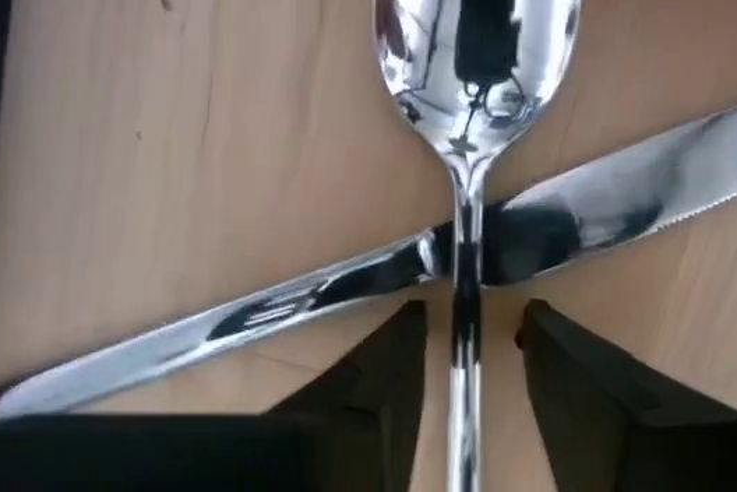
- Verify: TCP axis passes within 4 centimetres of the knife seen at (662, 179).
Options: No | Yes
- No
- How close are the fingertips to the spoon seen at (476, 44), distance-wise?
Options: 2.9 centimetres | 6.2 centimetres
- 6.2 centimetres
